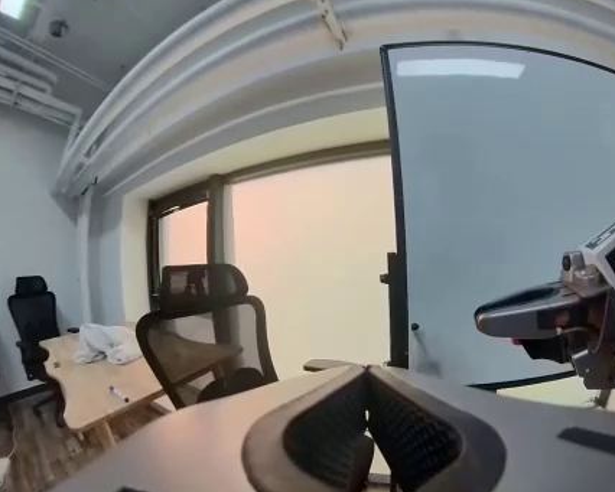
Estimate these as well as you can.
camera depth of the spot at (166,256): 1879 mm
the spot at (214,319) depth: 815 mm
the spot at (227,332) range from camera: 837 mm
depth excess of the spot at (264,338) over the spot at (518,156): 610 mm
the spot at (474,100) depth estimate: 368 mm
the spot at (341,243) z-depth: 1228 mm
